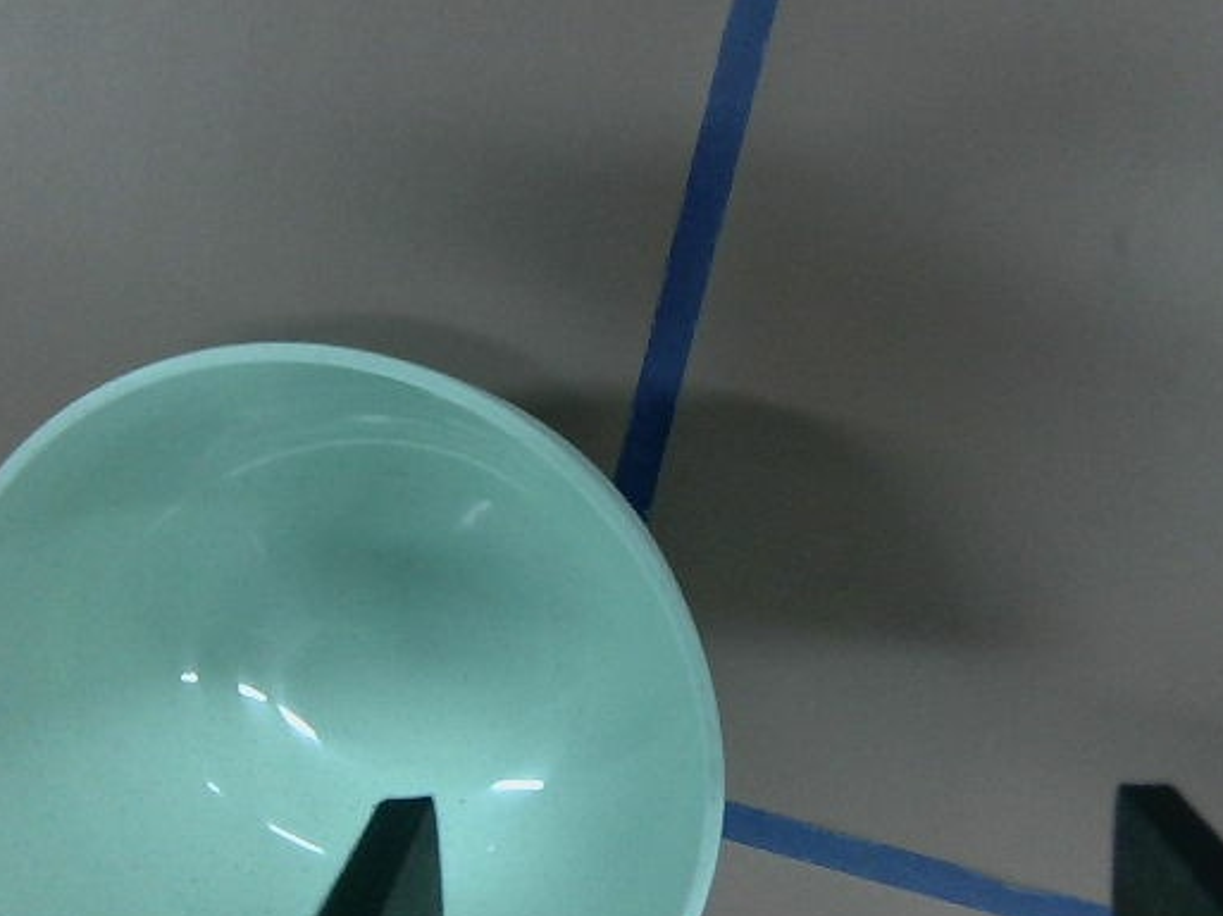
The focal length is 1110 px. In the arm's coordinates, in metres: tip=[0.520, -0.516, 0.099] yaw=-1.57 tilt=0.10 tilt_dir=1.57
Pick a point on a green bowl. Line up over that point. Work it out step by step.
Green bowl: at (308, 678)
Where the gripper would land: (783, 622)
Gap right in the picture ≈ -0.109 m
Gap up in the picture ≈ -0.011 m
Picture right, in the arm's axes = (cos(yaw), sin(yaw)) = (cos(-1.57), sin(-1.57)) = (0.001, -1.000)
Picture up, in the arm's axes = (-sin(yaw), cos(yaw)) = (1.000, 0.001)
Move = gap right · picture right + gap up · picture up = -0.109 · (0.001, -1.000) + (-0.011) · (1.000, 0.001) = (-0.011, 0.109) m
Goal = tip + move = (0.520, -0.516) + (-0.011, 0.109) = (0.509, -0.407) m
Distance to move = √((-0.011)² + 0.109²) = 0.110 m
Already lined up (within 0.02 m)? 0.110 ≥ 0.02, so no
